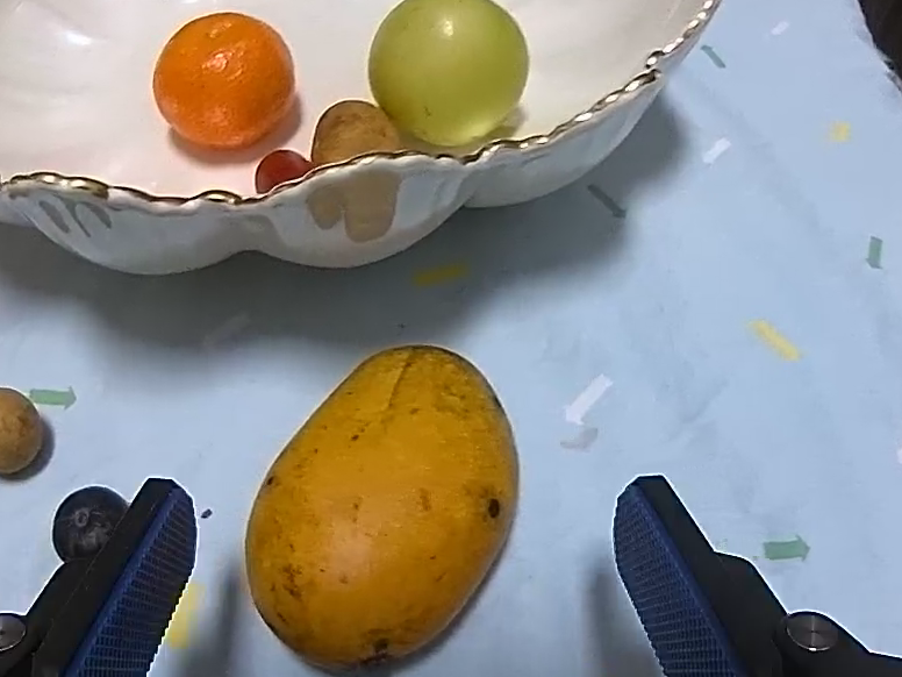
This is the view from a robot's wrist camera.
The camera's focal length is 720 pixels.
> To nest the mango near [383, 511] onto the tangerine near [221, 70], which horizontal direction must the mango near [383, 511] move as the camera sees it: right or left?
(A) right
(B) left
(B) left
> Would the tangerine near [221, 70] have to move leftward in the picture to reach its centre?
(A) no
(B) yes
(A) no
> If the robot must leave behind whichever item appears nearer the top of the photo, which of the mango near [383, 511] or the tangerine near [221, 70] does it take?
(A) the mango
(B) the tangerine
(A) the mango
